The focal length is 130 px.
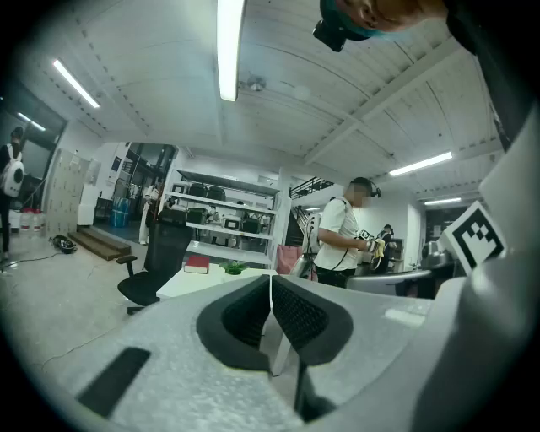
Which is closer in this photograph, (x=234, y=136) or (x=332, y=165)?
(x=234, y=136)

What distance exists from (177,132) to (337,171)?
414.2 cm

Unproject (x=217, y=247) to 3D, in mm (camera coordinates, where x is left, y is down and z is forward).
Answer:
(1003, 662, 2267)

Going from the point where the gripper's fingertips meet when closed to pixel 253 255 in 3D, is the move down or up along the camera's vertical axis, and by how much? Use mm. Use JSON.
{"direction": "down", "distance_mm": 735}

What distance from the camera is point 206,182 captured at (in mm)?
2366

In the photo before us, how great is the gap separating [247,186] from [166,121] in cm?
228.9

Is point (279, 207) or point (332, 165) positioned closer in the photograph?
point (279, 207)

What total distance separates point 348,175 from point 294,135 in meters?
2.119

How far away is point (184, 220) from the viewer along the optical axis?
1.216 metres

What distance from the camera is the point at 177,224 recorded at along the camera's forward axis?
1200mm

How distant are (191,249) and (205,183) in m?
1.368

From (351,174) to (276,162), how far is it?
2149 millimetres

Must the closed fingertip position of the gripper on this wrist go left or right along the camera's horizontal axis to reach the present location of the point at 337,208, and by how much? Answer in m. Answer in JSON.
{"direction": "right", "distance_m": 0.544}

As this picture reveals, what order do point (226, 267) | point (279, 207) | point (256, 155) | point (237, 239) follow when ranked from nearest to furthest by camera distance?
1. point (226, 267)
2. point (279, 207)
3. point (256, 155)
4. point (237, 239)

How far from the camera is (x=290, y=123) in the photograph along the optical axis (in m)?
1.910

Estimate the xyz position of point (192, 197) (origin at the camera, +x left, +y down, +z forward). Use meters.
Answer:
(1.211, -0.235, 1.809)

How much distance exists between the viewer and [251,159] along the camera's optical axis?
2.950 metres

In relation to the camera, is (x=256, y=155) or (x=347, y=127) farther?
(x=256, y=155)

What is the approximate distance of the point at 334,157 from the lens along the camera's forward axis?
2595 millimetres

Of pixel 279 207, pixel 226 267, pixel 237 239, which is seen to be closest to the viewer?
pixel 226 267

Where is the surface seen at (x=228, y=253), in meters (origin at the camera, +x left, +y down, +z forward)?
(0.723, 0.704, 2.079)

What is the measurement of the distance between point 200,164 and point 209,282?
25.769 ft

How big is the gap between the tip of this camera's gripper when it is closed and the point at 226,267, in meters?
0.754

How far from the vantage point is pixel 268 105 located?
5.223ft

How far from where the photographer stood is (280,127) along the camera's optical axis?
6.747 feet

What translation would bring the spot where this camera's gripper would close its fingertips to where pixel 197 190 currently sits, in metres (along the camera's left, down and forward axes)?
(1.210, -0.430, 1.827)

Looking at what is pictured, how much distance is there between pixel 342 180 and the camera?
3.257m
